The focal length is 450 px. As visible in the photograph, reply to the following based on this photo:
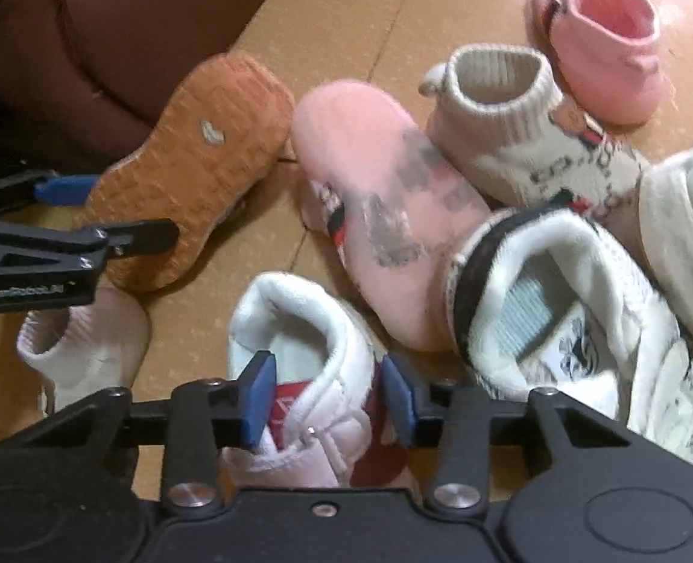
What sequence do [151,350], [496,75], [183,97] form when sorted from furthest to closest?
[151,350]
[183,97]
[496,75]

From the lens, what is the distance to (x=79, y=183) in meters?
0.219

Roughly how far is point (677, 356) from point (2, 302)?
0.776 feet

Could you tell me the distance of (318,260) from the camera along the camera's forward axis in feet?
0.767

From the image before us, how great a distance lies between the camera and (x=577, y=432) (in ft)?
0.259

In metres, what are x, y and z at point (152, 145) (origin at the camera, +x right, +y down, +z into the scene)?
(-0.104, -0.073, 0.216)

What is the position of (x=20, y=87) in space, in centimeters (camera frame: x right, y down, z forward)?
(-19.5, -11.5, 19.7)

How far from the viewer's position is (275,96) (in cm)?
20.8

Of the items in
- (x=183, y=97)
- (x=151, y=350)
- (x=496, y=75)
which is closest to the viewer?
(x=496, y=75)

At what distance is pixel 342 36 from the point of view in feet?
0.953

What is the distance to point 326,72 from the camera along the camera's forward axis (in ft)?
0.925

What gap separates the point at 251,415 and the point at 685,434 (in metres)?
0.139

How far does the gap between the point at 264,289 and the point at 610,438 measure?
116 mm

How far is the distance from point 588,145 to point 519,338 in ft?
0.303

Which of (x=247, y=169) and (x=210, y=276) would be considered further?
(x=210, y=276)

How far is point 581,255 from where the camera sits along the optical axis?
0.402 ft

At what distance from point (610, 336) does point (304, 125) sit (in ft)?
0.512

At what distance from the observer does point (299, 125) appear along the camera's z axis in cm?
20.0

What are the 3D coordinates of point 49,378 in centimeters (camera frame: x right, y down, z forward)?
(-15.8, 5.4, 19.8)

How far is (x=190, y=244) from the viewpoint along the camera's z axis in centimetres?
22.8

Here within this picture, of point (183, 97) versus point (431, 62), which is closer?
point (183, 97)

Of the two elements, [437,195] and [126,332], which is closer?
[437,195]

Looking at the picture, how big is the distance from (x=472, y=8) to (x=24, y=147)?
339mm
